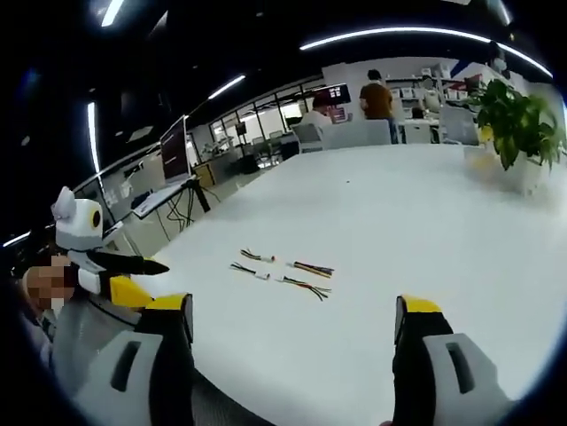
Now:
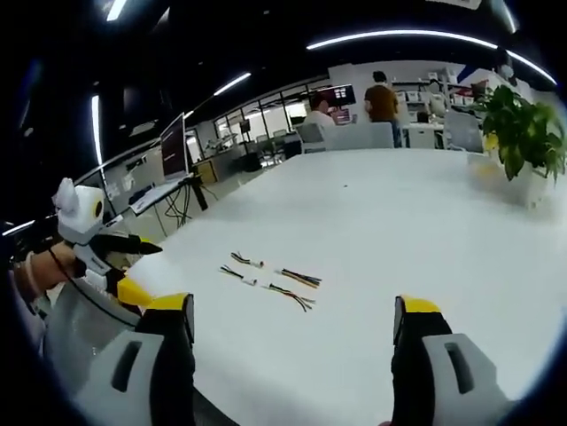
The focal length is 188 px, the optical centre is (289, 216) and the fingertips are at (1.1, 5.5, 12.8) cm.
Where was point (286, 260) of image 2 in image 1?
[296, 253]
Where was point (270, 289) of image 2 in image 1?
[284, 282]
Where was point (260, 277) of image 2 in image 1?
[273, 271]
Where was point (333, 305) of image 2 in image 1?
[347, 293]
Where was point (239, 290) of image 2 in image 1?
[252, 285]
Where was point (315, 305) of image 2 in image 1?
[331, 294]
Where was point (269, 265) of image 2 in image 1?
[281, 259]
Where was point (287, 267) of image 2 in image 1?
[298, 260]
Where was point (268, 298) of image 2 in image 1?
[282, 291]
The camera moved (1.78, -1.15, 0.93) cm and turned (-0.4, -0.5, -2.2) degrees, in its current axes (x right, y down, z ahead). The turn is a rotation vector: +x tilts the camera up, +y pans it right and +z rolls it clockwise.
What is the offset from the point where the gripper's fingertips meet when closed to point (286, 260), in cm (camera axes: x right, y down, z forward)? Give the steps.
In image 1: (296, 253)
Lens distortion: small
With the camera's turn undone = (296, 253) rotated by (0.4, 0.5, 2.2) degrees = (296, 252)
Disparity in x = 296 - 286 = 10 px
Pixels from centre = 296 - 289 = 7 px
Depth = (focal length * move right - pixels from centre * move ahead) / disparity = (188 * 1.78 - 7 * 0.93) / 10 = (334.64 - 6.51) / 10 = 328.13 / 10 = 32.8 cm
Right of the camera = (x - centre x) * depth / focal length = (286 - 289) * 32.8 / 188 = -0.5 cm
Down from the camera = (y - centre y) * depth / focal length = (260 - 216) * 32.8 / 188 = 7.7 cm
Offset = (right, down, depth) - fingertips = (-0.5, 7.7, 32.8) - (1.1, 5.5, 12.8) = (-1.6, 2.2, 20.0) cm
Between the fingers? no
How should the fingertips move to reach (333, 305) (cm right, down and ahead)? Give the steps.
In image 1: (347, 293)
Lens distortion: small
With the camera's turn undone = (347, 293) rotated by (0.4, 0.5, 2.2) degrees = (346, 294)
Disparity in x = 346 - 333 = 13 px
Pixels from centre = 346 - 289 = 57 px
Depth = (focal length * move right - pixels from centre * move ahead) / disparity = (188 * 1.78 - 57 * 0.93) / 13 = (334.64 - 53.01) / 13 = 281.63 / 13 = 21.7 cm
Right of the camera ≈ 5.6 cm
Down from the camera ≈ 11.4 cm
Offset = (right, down, depth) - fingertips = (5.6, 11.4, 21.7) - (1.1, 5.5, 12.8) = (4.5, 5.9, 8.9) cm
Between the fingers? no
